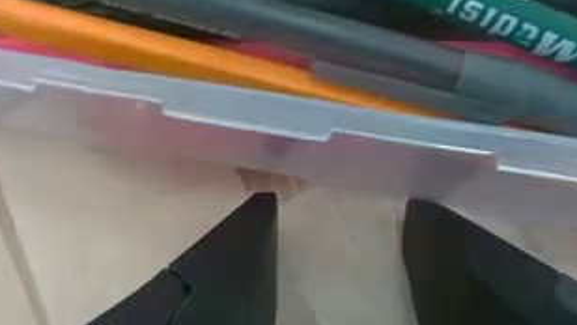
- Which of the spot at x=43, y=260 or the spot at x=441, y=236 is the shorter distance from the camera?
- Pretty sure it's the spot at x=441, y=236.
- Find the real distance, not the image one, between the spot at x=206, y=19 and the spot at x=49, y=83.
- They're about 3.4cm apart.
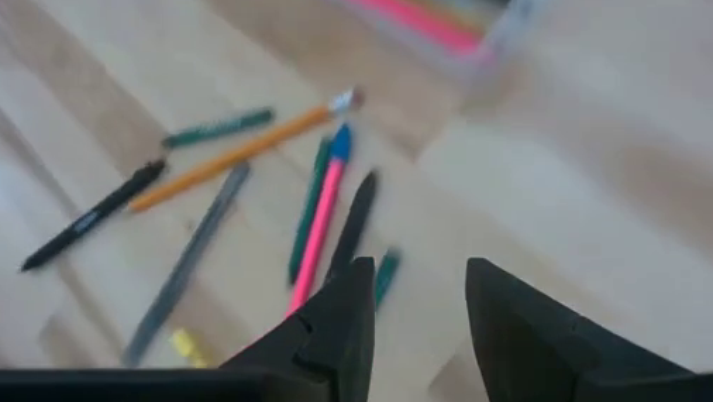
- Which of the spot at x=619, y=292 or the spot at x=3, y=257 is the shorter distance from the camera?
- Pretty sure it's the spot at x=619, y=292.
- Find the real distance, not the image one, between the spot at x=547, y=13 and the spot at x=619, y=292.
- They're about 15.0cm apart.
